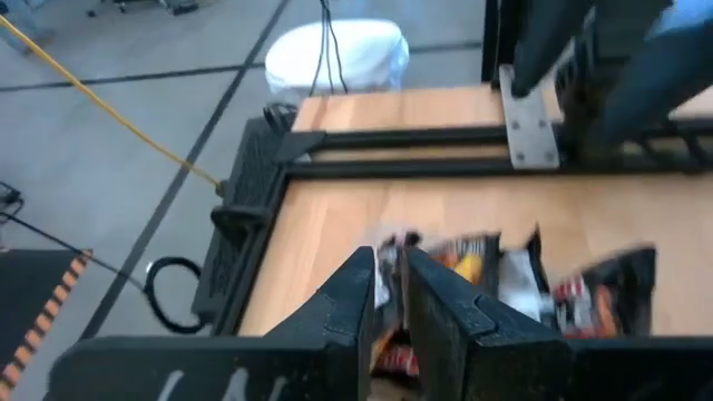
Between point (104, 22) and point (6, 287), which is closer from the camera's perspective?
point (6, 287)

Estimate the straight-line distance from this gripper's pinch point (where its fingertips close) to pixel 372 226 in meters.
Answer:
0.31

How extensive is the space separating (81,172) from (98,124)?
0.45 m

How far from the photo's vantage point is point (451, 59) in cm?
200.2

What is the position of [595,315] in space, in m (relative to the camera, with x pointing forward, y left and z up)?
(0.215, -0.142, -0.068)

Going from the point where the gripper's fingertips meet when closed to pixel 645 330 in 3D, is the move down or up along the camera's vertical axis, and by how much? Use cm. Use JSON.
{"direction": "down", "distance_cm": 4.9}

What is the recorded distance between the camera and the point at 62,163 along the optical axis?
2135mm

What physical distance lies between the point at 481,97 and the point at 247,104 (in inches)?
73.55

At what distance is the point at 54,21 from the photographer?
143.96 inches

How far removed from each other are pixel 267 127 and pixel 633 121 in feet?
3.17

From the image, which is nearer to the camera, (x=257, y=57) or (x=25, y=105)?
(x=257, y=57)

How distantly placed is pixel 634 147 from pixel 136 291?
1.69 metres

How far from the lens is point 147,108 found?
231.4 centimetres

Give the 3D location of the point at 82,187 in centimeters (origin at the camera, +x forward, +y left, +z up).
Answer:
(195.8, 151.6, 8.8)

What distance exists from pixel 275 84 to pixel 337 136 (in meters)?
0.74

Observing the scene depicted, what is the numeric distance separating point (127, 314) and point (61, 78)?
8.141 ft

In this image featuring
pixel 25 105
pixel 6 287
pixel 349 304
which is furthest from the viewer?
pixel 25 105

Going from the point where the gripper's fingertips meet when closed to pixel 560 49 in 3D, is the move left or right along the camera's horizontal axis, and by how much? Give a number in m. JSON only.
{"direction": "right", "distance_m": 0.061}

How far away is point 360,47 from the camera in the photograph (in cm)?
102.4

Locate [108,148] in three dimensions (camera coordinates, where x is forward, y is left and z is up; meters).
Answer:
(2.129, 1.494, 0.328)

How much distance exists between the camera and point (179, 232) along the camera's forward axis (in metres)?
1.62

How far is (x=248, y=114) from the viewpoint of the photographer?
6.762 feet

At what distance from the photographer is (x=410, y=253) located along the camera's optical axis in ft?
0.33

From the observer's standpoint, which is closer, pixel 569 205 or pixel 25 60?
pixel 569 205

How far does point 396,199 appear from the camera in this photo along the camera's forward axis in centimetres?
43.1

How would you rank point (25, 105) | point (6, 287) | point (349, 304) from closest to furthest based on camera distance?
1. point (349, 304)
2. point (6, 287)
3. point (25, 105)

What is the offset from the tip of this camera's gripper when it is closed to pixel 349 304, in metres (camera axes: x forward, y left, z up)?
(-0.040, 0.012, 0.000)
